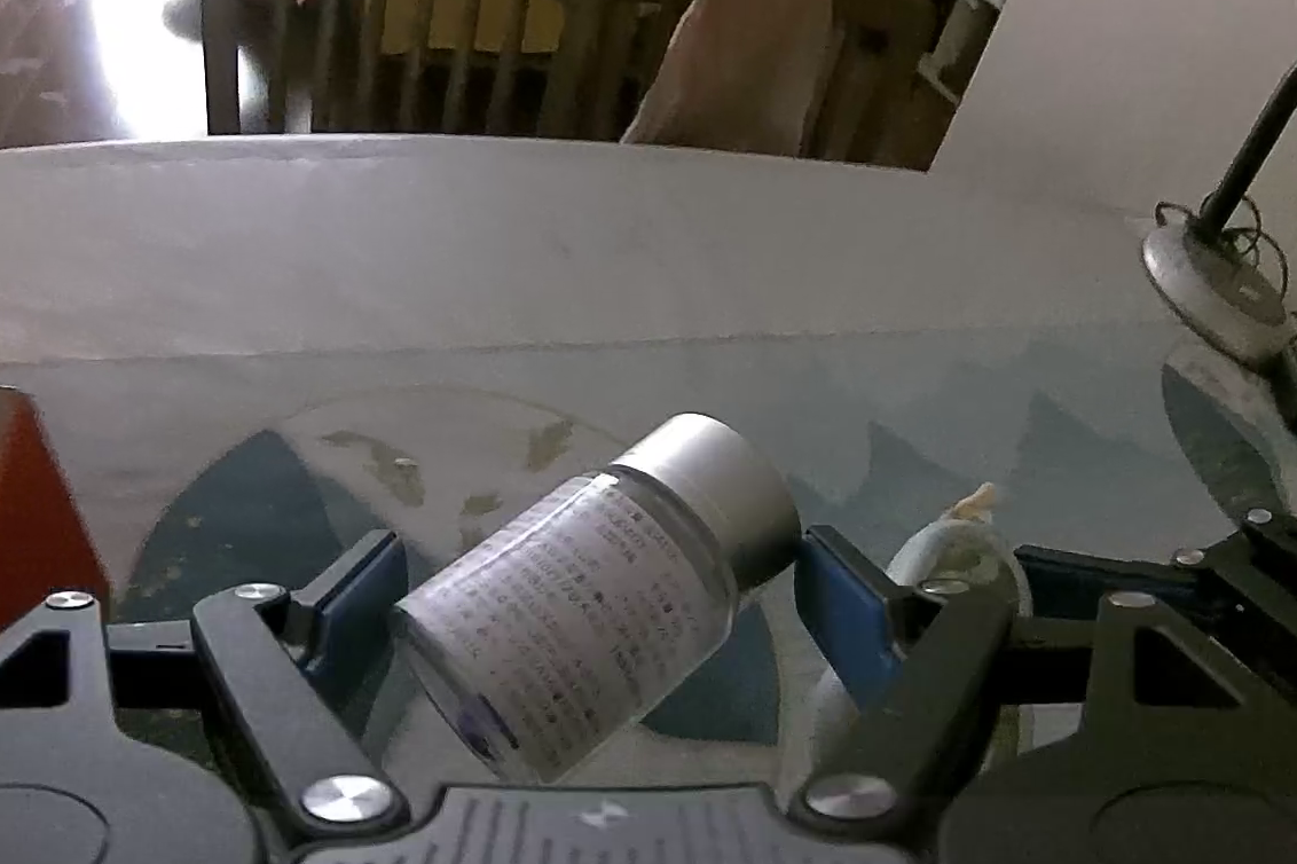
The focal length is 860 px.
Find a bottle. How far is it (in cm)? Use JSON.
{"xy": [597, 609], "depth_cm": 12.4}
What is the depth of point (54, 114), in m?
1.721
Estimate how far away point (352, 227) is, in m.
0.434
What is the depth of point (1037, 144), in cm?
106.7
